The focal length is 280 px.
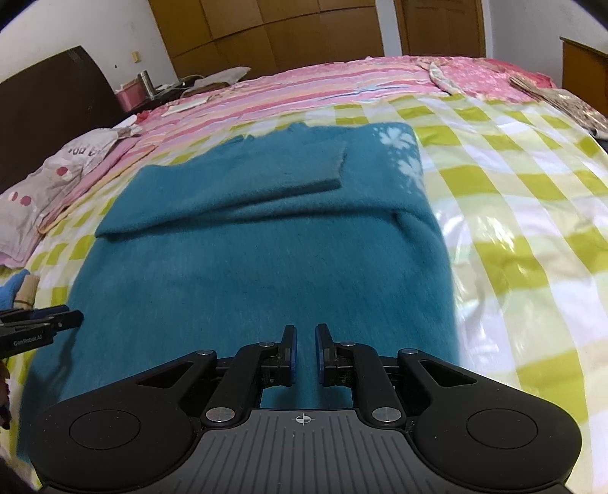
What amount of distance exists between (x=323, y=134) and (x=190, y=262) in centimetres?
24.0

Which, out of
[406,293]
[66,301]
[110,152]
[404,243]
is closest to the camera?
[406,293]

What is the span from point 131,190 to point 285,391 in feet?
1.21

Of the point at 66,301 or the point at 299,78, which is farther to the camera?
the point at 299,78

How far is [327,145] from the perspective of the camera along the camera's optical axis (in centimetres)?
30.8

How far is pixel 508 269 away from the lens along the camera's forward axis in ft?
0.60

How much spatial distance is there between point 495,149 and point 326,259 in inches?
11.77

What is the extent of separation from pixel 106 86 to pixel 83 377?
1596 mm

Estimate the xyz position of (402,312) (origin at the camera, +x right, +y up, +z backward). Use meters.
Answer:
(0.064, -0.033, -0.177)

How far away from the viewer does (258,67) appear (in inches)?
71.54

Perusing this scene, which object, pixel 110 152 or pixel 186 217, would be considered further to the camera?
pixel 110 152

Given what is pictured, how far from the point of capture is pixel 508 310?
16.3 cm

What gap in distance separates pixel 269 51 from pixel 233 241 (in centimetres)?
217.2

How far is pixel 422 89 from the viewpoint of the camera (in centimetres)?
51.5

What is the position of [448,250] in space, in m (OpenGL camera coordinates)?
(0.118, 0.010, -0.211)

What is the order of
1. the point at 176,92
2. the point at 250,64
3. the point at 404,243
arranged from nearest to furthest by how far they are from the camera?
1. the point at 404,243
2. the point at 176,92
3. the point at 250,64

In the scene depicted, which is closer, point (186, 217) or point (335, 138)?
point (186, 217)

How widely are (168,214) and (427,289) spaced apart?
0.27 metres

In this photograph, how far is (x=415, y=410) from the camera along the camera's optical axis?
0.07 metres

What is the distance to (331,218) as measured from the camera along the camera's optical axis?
0.25 metres

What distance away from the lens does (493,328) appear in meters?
0.16

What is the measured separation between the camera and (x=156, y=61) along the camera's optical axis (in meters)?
1.58

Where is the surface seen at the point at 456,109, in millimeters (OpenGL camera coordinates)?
(277, 279, -407)
